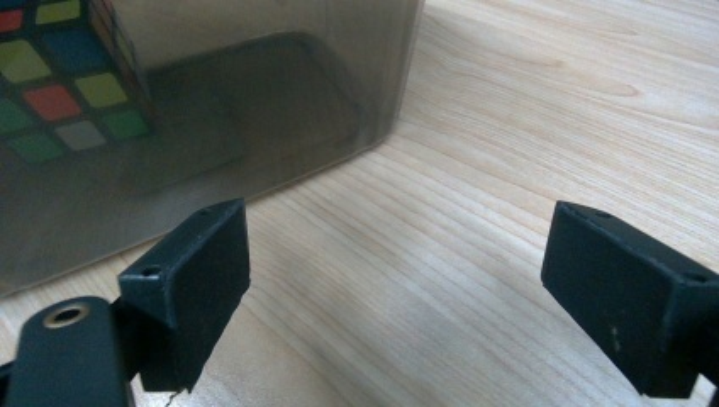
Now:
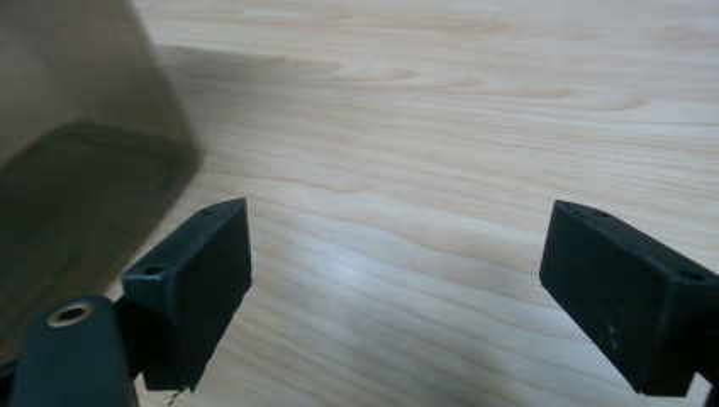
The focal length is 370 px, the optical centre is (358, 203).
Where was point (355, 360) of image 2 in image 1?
out of view
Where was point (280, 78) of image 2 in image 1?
[564, 88]
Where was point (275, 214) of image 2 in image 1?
hidden
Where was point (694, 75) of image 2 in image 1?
out of view
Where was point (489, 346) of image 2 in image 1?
out of view
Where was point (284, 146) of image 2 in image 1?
[592, 176]
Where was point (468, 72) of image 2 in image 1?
out of view
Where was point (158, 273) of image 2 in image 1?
on the gripper
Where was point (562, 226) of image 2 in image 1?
on the gripper
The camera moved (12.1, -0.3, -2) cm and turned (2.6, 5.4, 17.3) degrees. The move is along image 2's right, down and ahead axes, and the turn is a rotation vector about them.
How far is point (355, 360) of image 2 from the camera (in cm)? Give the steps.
Same point in image 1: out of view, so can't triangulate
Depth: about 12.4 cm
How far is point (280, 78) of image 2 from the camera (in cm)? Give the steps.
Same point in image 1: (564, 88)
Lens distortion: small
Corrected for the turn = (564, 88) rotated by (-2.6, -5.4, -17.3) degrees = (480, 63)
Disparity in x = 480 - 280 = 200 px
Pixels from centre = 480 - 358 = 122 px
Depth = (focal length * move right - pixels from centre * move ahead) / disparity = (370 * 12.1 - 122 * (-2)) / 200 = (4477 - (-244)) / 200 = 4721 / 200 = 23.6 cm
